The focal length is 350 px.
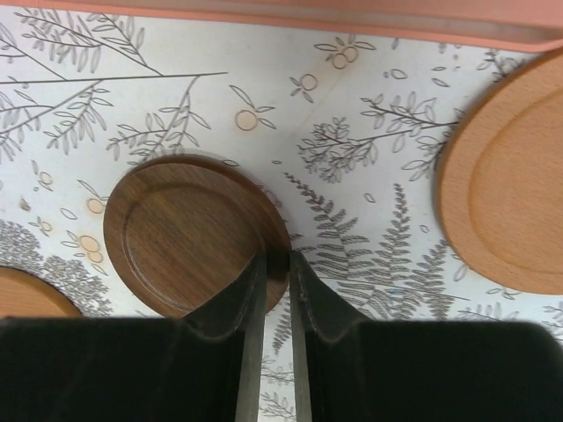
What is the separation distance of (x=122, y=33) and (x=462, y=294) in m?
0.172

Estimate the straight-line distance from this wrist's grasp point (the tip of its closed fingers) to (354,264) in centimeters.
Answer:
3.4

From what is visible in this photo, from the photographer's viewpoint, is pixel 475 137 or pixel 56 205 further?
pixel 56 205

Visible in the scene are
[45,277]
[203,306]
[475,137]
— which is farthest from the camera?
[45,277]

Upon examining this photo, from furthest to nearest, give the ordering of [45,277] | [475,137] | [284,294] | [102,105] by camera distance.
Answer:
[45,277] > [284,294] > [102,105] > [475,137]

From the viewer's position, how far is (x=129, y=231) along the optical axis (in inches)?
6.25

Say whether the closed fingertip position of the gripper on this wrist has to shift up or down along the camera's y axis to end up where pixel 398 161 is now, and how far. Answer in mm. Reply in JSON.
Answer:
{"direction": "up", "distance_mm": 39}

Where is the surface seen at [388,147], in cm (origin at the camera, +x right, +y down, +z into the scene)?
(3.9, -2.5, 12.8)

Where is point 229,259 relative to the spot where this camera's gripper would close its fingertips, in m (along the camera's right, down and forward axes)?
(-0.022, 0.001, 0.007)

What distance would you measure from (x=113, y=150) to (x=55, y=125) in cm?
2.8

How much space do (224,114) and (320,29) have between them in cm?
4.6

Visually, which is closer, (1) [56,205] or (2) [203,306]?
(2) [203,306]

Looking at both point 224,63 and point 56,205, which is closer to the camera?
point 224,63

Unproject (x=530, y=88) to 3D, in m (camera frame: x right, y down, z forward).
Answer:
(0.077, -0.039, 0.105)

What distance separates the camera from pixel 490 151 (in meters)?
0.116

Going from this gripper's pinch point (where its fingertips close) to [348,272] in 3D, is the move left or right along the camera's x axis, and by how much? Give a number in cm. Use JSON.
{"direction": "right", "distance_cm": 3.1}

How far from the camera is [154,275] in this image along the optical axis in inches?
6.57

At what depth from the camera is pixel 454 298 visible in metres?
0.150

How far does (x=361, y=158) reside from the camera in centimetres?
13.1

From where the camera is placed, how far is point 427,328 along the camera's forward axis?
3.4 cm

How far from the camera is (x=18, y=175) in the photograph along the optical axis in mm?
165

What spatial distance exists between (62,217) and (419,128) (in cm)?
16.9

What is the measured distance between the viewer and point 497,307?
0.487 ft

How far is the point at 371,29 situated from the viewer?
0.110 metres

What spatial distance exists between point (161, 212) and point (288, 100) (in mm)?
73

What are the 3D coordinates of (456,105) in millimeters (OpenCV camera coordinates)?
(60, -38, 117)
